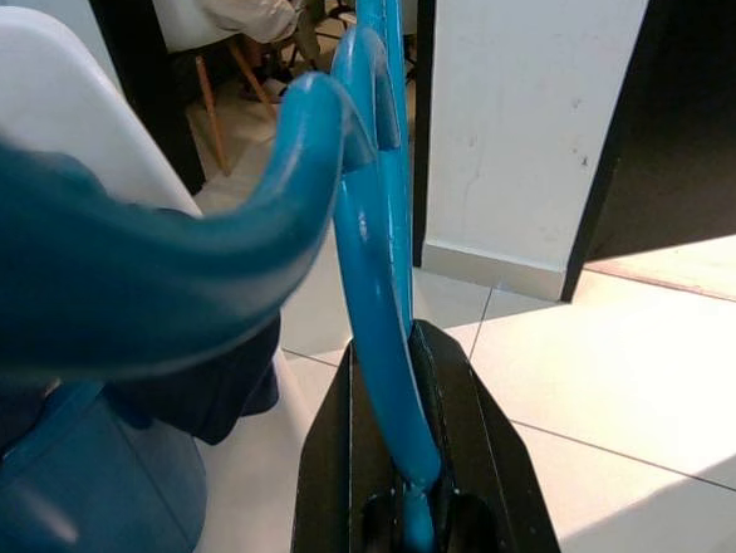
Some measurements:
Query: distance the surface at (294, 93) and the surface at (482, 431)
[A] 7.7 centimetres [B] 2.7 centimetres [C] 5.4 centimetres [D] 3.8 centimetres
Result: C
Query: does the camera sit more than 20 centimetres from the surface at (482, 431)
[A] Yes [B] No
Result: B
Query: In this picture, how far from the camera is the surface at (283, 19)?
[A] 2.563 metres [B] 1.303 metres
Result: B
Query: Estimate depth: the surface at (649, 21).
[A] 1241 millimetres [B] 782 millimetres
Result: B
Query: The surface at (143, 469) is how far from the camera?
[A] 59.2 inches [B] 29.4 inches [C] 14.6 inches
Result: C
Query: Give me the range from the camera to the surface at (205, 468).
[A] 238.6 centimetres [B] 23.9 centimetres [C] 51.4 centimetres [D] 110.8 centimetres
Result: C
